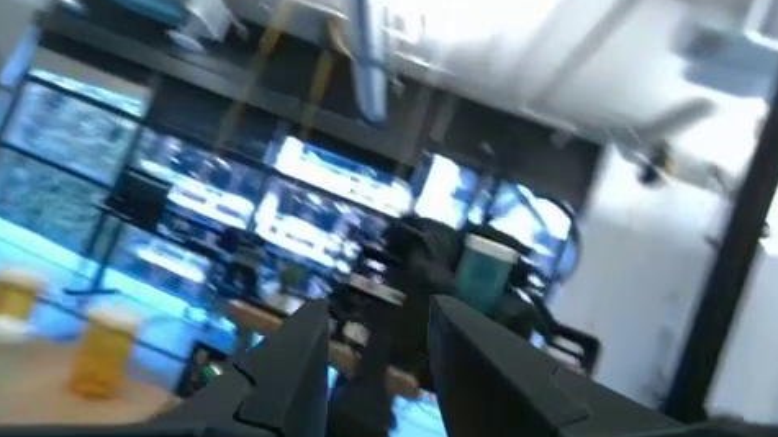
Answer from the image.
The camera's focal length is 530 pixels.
| required jaw opening for the small orange bottle near (107, 341) (metres) | 0.039 |
| the small orange bottle near (107, 341) compared to the white cap near (5, 329), nearer | white cap |
| true length of the small orange bottle near (107, 341) (metres) | 0.069 |
